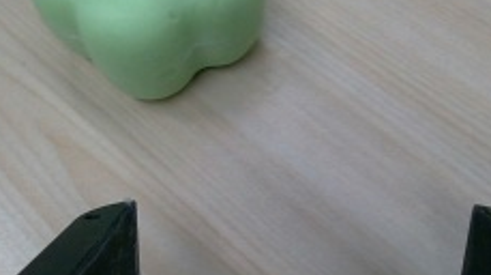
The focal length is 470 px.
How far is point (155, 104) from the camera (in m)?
0.14
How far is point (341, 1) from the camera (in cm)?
15.5
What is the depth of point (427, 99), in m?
0.14
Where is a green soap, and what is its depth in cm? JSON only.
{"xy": [151, 7], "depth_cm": 11.5}
